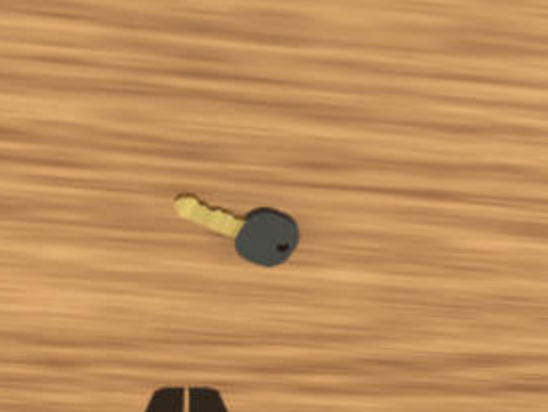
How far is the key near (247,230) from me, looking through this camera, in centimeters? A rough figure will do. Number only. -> 19
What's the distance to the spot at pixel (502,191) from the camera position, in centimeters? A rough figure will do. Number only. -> 20
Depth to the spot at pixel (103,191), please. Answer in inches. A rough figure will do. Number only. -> 7
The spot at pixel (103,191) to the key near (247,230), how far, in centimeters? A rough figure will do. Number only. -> 5
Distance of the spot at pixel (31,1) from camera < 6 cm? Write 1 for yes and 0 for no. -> 0
